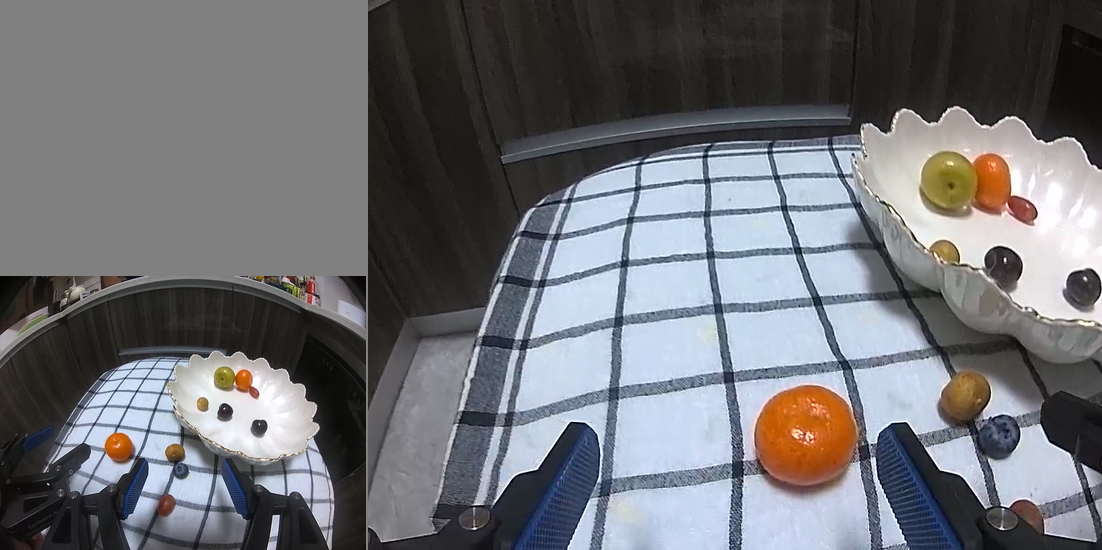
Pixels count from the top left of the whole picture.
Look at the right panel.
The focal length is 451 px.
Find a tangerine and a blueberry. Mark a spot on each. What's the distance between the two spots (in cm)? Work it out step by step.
Tangerine: pixel (804, 435), depth: about 17.3 cm
Blueberry: pixel (998, 435), depth: about 18.5 cm
Gap in the image plane: about 10.0 cm
Depth gap = 18.5 - 17.3 = 1.2 cm
Distance = sqrt(gap in the image plane^2 + depth gap^2) = sqrt(10.0^2 + 1.2^2) = 10.1 cm
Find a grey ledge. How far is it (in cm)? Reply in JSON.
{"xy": [374, 421], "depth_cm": 67.4}
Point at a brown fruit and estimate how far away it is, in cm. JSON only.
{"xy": [964, 397], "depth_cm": 19.5}
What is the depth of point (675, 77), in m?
0.605
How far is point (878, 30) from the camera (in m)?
0.575
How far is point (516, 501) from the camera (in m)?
0.075
